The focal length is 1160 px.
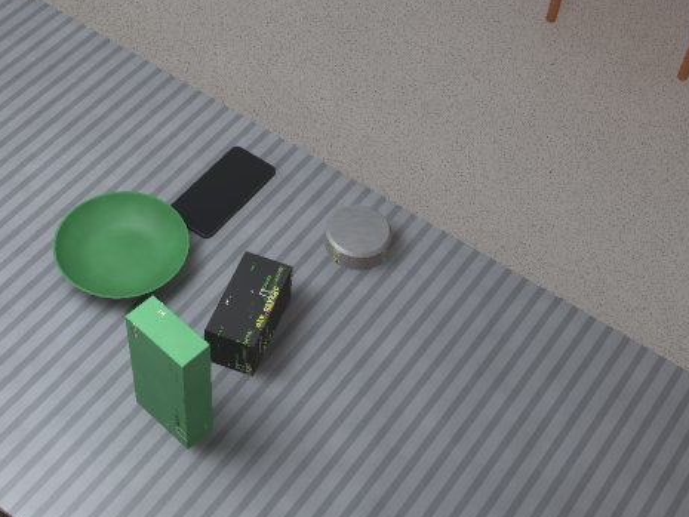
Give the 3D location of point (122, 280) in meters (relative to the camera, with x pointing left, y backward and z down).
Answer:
(0.278, -1.448, 0.028)

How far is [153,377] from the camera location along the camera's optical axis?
1.256 metres

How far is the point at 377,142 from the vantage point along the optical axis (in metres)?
2.836

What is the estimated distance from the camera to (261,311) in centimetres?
136.0

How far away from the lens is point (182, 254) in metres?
1.450

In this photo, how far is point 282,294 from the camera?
1.393 metres

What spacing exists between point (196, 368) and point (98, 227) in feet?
1.191

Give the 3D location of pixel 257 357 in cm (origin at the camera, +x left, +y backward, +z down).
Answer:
(10.3, -136.8, 11.7)

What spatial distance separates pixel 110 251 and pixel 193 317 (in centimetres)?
14.6

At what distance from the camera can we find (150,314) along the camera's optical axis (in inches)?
47.67

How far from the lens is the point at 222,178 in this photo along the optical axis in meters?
1.555

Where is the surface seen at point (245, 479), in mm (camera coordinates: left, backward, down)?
(112, -1302, 248)

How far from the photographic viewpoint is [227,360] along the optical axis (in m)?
1.374

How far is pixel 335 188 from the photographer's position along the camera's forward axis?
157.0cm

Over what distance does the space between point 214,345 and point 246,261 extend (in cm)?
11.3

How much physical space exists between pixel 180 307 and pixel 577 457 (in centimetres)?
51.0

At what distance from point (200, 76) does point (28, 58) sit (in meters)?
1.268
